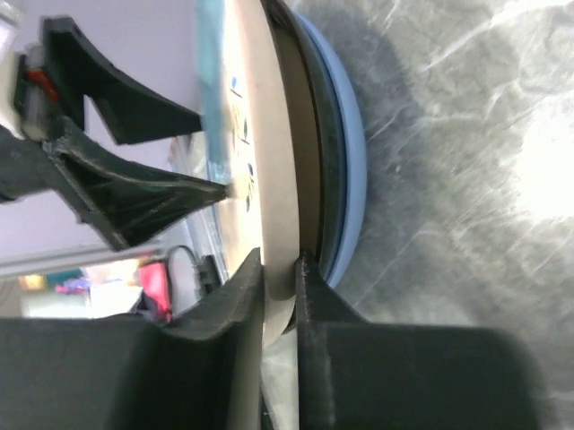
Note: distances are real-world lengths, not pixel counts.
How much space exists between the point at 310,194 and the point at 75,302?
2587 millimetres

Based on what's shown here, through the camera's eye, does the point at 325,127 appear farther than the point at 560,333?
Yes

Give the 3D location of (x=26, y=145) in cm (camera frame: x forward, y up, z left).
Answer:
(18.7, 3.6, 14.3)

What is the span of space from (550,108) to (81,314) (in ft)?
8.750

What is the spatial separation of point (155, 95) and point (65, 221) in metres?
0.414

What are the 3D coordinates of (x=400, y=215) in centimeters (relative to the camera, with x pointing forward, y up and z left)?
(17.0, -0.1, -5.1)

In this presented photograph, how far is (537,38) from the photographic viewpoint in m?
0.112

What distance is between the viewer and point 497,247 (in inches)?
5.16

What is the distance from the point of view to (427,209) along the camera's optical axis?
15.6 cm

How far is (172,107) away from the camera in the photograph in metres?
0.286

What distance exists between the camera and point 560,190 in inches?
4.39

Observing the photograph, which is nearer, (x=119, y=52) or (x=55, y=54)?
(x=55, y=54)

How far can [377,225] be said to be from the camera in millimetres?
184

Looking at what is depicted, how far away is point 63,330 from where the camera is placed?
0.034 metres

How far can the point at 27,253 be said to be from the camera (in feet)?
1.949

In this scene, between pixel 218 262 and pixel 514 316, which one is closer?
pixel 514 316

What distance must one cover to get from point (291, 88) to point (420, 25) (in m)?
0.062
